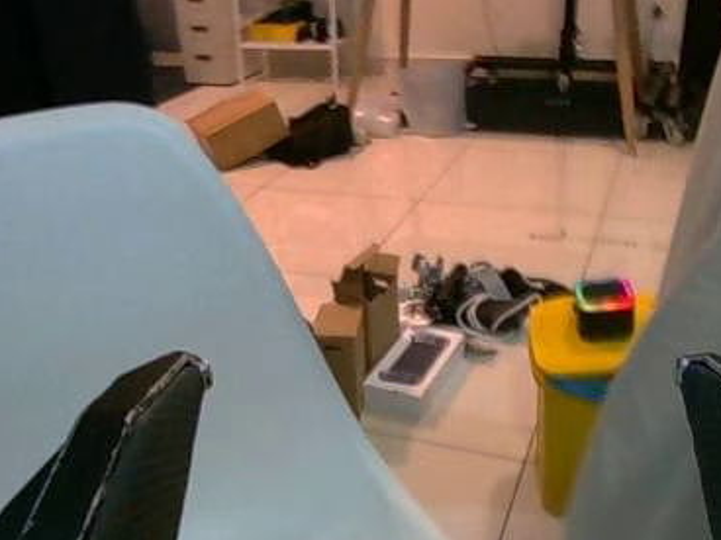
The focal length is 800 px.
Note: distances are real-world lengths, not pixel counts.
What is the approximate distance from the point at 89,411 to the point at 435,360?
1425 millimetres

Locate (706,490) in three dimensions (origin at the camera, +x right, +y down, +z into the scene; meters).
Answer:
(0.040, 0.026, 0.092)

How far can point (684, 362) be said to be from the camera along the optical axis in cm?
9.7

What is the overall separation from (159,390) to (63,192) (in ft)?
1.61

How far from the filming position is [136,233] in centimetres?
56.6

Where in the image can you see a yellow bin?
(586, 396)

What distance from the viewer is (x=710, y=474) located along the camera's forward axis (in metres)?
0.09

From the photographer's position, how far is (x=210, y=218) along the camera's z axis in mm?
591

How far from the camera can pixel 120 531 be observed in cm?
7.8

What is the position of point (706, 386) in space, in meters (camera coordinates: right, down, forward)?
(0.042, 0.014, 0.096)

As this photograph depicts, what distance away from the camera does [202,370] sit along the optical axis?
11.2 centimetres

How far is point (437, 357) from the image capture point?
151.1cm

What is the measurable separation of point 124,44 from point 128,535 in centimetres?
79.1

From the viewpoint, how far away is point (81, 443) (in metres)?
0.09
